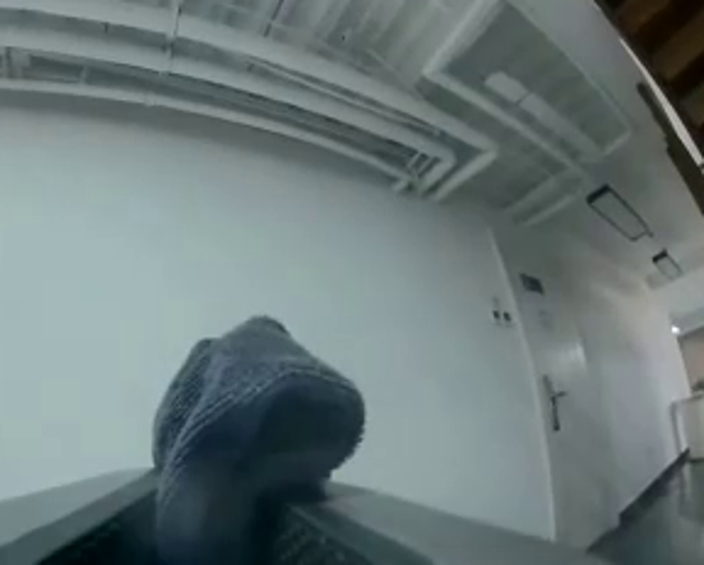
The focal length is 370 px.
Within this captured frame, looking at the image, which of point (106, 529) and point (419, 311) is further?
point (419, 311)

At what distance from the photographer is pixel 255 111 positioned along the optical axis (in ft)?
5.089

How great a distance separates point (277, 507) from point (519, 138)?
262.4 cm

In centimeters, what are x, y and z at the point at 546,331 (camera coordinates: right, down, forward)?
(133.5, 31.7, 258.9)

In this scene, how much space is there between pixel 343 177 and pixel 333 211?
0.276 m

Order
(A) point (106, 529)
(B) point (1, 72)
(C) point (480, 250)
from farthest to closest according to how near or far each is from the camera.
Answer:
(C) point (480, 250) → (B) point (1, 72) → (A) point (106, 529)

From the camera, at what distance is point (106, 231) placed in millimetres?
1052

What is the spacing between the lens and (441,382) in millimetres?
1724

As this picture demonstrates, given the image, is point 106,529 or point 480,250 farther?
point 480,250

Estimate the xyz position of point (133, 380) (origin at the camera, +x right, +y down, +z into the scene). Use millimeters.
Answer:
(-623, 298, 926)

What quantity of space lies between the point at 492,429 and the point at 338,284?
1.060 m

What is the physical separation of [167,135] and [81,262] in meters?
0.731

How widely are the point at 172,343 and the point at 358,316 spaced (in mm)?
783

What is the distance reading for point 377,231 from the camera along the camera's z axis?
190.3cm

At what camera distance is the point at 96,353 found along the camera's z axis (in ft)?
2.899

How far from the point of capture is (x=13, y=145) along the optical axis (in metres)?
0.937

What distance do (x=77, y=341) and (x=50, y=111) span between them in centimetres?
103.2

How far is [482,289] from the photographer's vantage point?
2274 mm

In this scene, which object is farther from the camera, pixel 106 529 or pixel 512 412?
pixel 512 412

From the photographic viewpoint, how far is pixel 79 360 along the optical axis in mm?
843

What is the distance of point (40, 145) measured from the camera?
100.8 cm

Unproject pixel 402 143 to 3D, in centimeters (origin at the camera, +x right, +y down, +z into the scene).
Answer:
(27.5, -69.3, 189.3)

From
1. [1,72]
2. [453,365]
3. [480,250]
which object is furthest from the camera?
[480,250]
